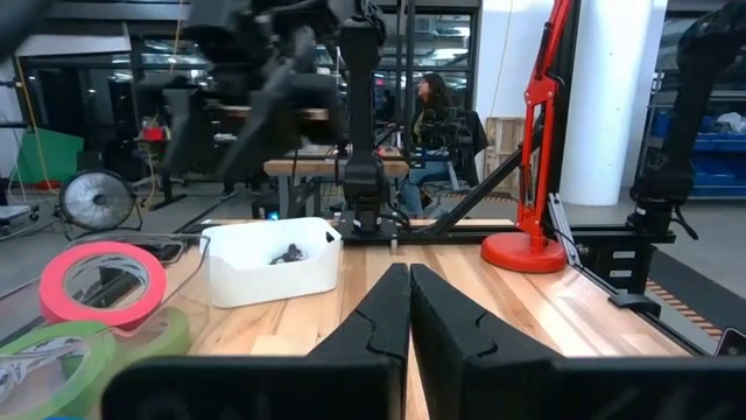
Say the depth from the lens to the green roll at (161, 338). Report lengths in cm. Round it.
40 centimetres.
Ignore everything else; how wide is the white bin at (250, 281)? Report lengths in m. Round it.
0.18 metres.
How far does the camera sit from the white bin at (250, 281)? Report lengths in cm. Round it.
51 centimetres.
